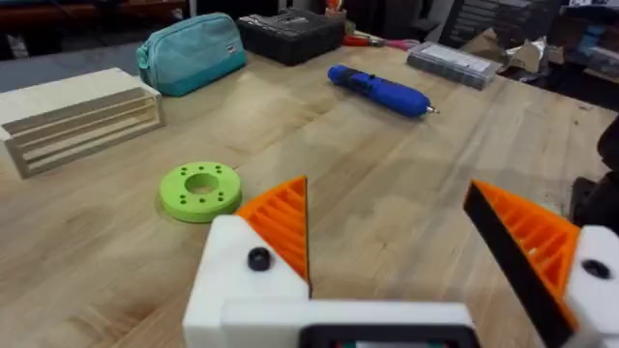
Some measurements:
From where the picture was taken, the point at 270,240 is about 5.8 in away.
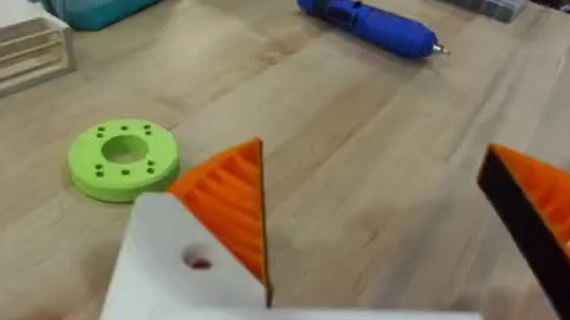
From where the picture was taken, the point at 4,48 is about 17.9 in away.
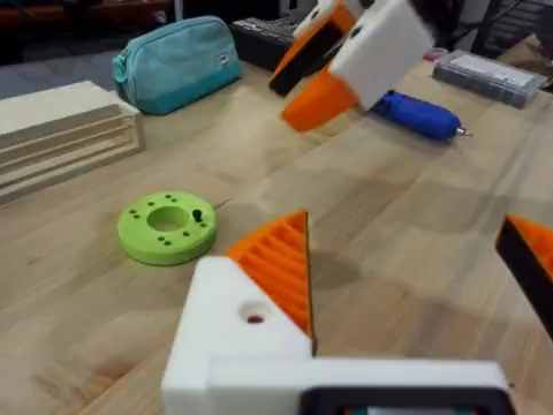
From where the picture was taken, the point at 467,306 is about 14.4 in away.
